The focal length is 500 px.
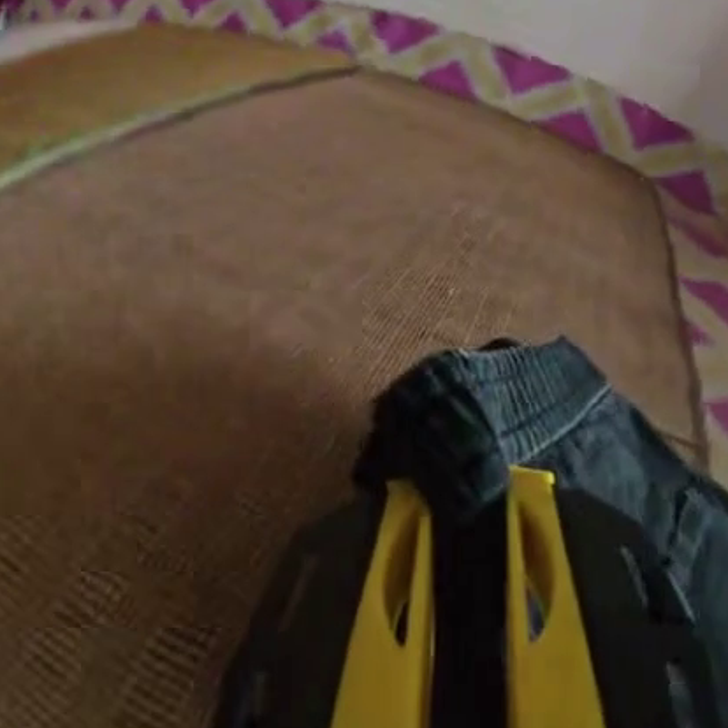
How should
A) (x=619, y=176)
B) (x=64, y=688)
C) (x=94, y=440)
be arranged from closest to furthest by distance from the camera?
(x=64, y=688) < (x=94, y=440) < (x=619, y=176)

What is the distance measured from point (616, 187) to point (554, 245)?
59.6cm

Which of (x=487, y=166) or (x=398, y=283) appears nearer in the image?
(x=398, y=283)

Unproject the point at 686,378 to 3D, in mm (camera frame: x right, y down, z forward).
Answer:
(441, 4, 598)

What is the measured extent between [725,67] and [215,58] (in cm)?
154.9

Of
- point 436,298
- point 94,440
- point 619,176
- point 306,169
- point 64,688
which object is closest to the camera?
point 64,688

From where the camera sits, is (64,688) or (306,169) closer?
(64,688)

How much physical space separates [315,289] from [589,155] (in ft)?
4.05

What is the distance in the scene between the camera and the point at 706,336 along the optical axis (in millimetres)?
711

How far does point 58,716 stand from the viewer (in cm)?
22.6

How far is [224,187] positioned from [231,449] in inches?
19.39

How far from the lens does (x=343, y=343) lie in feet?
1.70

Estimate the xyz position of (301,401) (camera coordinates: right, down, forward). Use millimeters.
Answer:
(-56, 32, 449)

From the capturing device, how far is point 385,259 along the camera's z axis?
0.66 metres

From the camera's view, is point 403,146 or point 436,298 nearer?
point 436,298

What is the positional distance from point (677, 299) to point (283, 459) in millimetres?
756

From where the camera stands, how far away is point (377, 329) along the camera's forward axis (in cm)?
54.5

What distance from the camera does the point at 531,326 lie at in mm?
610

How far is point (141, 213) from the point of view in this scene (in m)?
0.66

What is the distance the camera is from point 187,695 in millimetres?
252

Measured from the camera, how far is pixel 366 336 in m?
0.53

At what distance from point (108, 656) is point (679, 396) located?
0.66 meters

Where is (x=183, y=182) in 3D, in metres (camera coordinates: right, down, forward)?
(-0.278, -0.279, 0.741)
